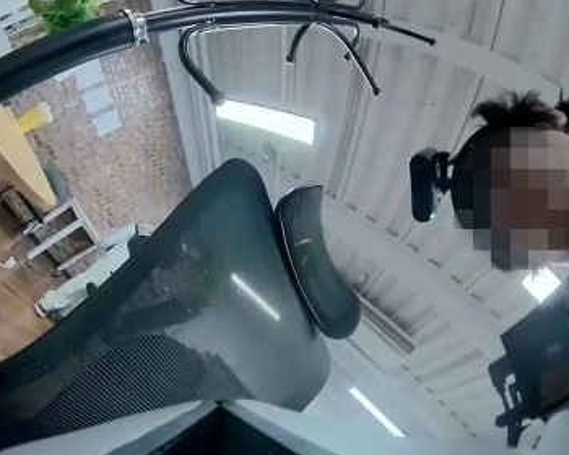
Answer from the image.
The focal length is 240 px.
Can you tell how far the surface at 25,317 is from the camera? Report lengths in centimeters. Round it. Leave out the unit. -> 99
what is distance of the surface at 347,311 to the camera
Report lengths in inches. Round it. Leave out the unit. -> 21
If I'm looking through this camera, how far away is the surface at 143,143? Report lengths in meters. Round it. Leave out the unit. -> 2.62
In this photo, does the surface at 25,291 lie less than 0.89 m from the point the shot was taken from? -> no
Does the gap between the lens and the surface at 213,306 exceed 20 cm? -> yes
